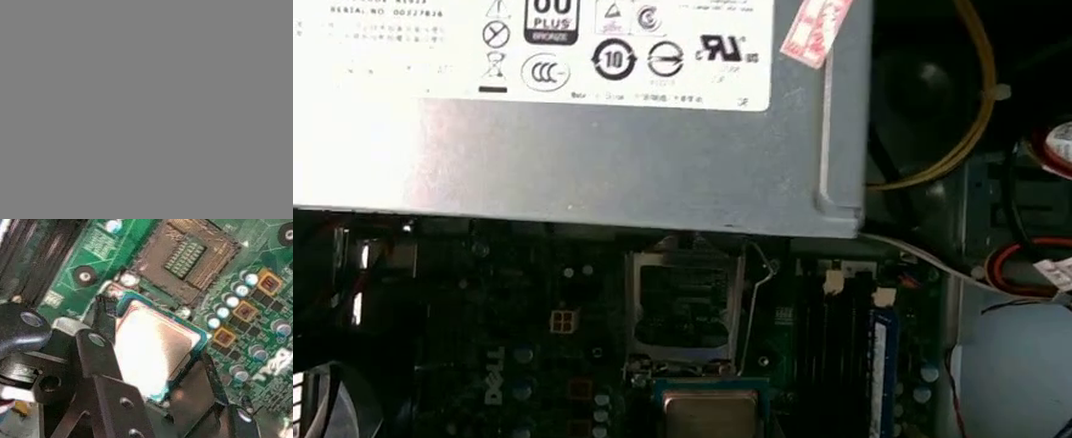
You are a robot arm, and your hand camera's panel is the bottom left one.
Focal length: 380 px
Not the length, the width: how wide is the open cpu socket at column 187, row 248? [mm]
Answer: 40
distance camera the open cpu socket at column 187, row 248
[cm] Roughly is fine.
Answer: 19
